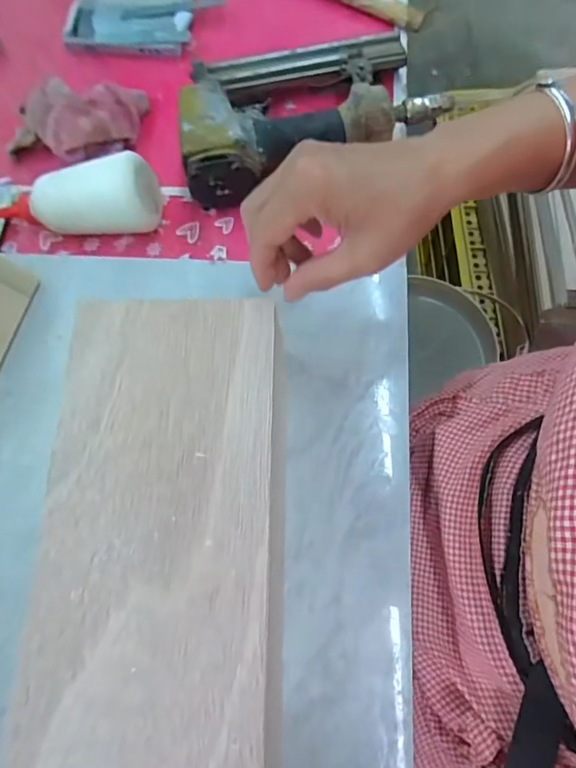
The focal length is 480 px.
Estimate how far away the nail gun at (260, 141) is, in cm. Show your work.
Edges: (179, 149), (404, 49)
Physical size ≈ 23.5 cm
Apparent size = √((404 − 179)² + (149 − 49)²) = 246 px
Distance = focal length × physical size / apparent size = 480 × 23.5 / 246 = 45.9 cm
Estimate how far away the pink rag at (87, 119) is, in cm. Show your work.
Edges: (19, 112), (141, 125)
Physical size ≈ 11.8 cm
Apparent size = √((141 − 19)² + (125 − 112)²) = 123 px
Distance = focal length × physical size / apparent size = 480 × 11.8 / 123 = 46.0 cm
